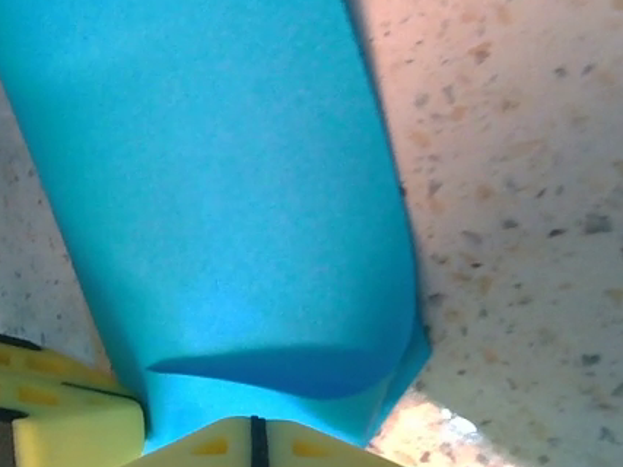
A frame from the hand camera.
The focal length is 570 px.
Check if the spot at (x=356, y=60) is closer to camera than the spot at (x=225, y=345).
yes

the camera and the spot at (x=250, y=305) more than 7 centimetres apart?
yes

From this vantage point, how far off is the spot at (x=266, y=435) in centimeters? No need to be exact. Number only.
8

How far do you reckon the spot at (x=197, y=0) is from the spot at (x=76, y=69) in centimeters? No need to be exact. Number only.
4

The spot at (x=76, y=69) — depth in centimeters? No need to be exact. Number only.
13

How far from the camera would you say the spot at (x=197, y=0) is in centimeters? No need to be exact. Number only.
11

